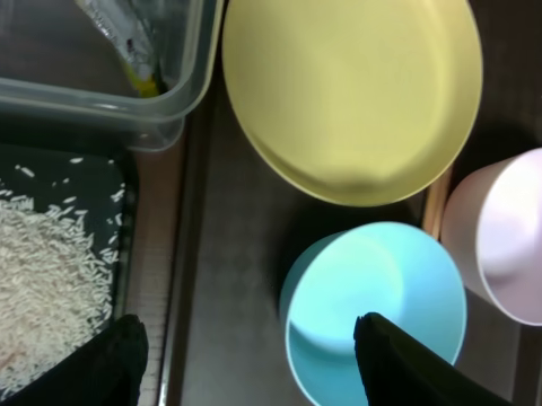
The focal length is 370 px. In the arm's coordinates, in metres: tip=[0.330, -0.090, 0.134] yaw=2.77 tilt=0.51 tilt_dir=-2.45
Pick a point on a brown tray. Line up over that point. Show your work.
Brown tray: pixel (243, 237)
Spot straight below the gripper: (186, 254)
Offset right in the picture ≈ 0.036 m
Offset up in the picture ≈ 0.010 m
Picture right, in the arm's axes = (cos(yaw), sin(yaw)) = (cos(2.77), sin(2.77)) = (-0.932, 0.363)
Picture up, in the arm's axes = (-sin(yaw), cos(yaw)) = (-0.363, -0.932)
Move = offset right · picture right + offset up · picture up = 0.036 · (-0.932, 0.363) + 0.010 · (-0.363, -0.932) = (-0.037, 0.004) m
Goal = tip + move = (0.330, -0.090) + (-0.037, 0.004) = (0.293, -0.086) m
Distance to move = √((-0.037)² + 0.004²) = 0.037 m
Lined up before the move (within 0.02 m)? 0.037 ≥ 0.02, so no
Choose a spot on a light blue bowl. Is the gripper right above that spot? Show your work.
Light blue bowl: pixel (376, 268)
Spot straight below the gripper: (186, 254)
Offset right in the picture ≈ 0.131 m
Offset up in the picture ≈ -0.013 m
Picture right, in the arm's axes = (cos(yaw), sin(yaw)) = (cos(2.77), sin(2.77)) = (-0.932, 0.363)
Picture up, in the arm's axes = (-sin(yaw), cos(yaw)) = (-0.363, -0.932)
Move = offset right · picture right + offset up · picture up = 0.131 · (-0.932, 0.363) + (-0.013) · (-0.363, -0.932) = (-0.117, 0.060) m
Goal = tip + move = (0.330, -0.090) + (-0.117, 0.060) = (0.213, -0.030) m
Distance to move = √((-0.117)² + 0.060²) = 0.131 m
Lined up (within 0.02 m)? 0.131 ≥ 0.02, so no
